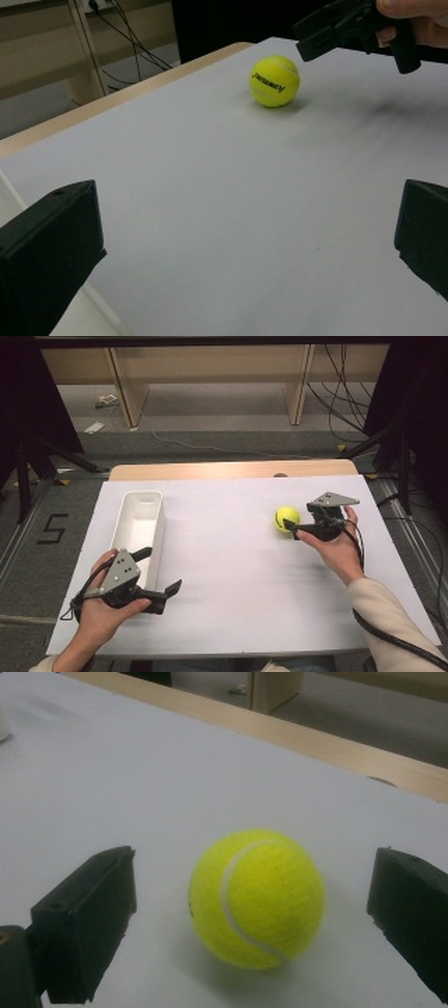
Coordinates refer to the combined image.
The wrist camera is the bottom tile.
To grasp the ball located at [257, 898], what opening width is needed?
=> roughly 6.1 centimeters
